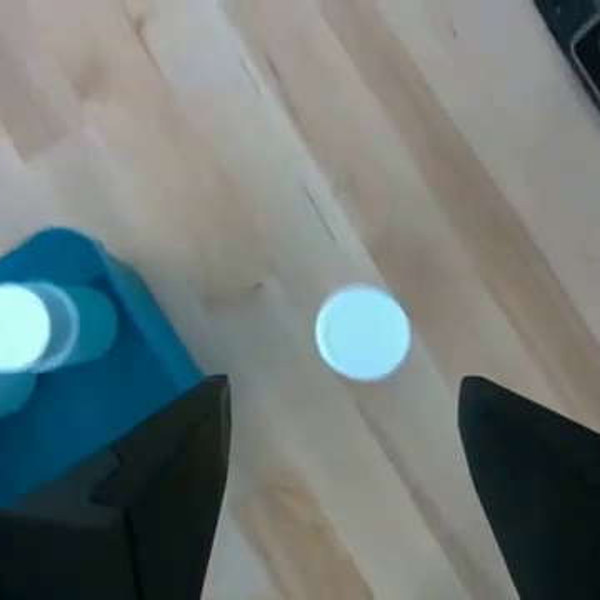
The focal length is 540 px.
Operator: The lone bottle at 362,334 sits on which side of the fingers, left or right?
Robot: right
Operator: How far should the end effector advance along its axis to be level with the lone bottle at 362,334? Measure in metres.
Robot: 0.103
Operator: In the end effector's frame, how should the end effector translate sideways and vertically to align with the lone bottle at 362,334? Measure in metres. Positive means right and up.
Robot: 0.015, -0.029
